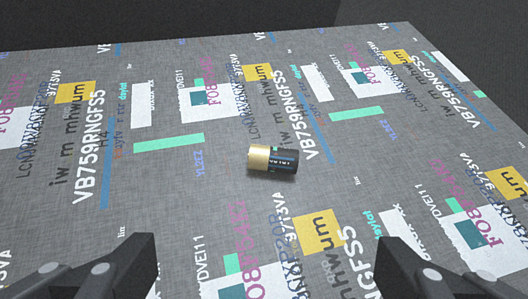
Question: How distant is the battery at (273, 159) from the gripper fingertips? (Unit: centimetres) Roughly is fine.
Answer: 16 centimetres

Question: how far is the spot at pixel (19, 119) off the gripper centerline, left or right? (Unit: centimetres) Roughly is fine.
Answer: Left by 28 centimetres

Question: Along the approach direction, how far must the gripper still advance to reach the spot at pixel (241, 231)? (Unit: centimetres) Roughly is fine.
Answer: 12 centimetres

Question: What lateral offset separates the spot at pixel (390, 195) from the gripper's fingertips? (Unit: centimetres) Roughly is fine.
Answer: Right by 13 centimetres

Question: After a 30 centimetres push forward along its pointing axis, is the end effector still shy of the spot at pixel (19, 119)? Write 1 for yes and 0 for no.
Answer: 0

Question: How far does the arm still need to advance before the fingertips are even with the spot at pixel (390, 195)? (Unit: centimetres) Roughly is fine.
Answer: 16 centimetres

